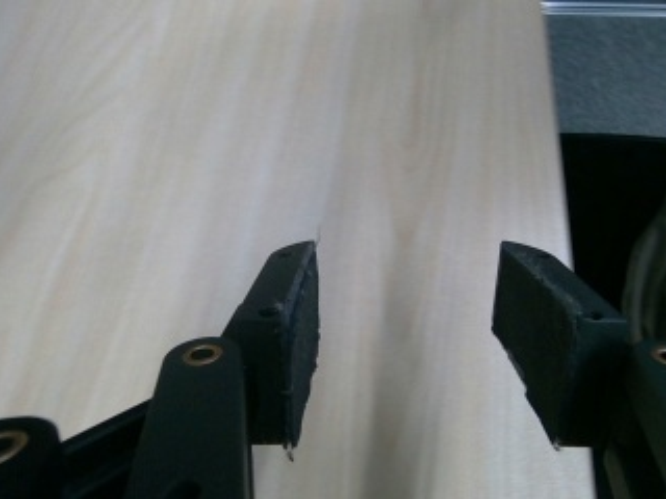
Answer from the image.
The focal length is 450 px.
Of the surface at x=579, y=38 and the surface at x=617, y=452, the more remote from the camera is the surface at x=579, y=38.
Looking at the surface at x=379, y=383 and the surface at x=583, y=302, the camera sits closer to the surface at x=583, y=302.
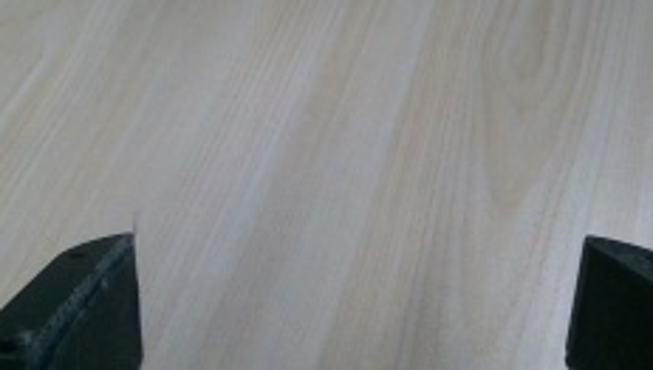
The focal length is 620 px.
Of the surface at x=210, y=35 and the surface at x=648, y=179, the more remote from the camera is the surface at x=210, y=35.
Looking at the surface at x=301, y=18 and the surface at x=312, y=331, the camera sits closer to the surface at x=312, y=331.
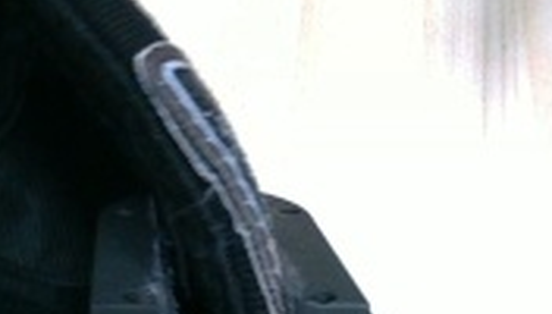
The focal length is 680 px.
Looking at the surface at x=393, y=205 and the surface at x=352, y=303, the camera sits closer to the surface at x=352, y=303.
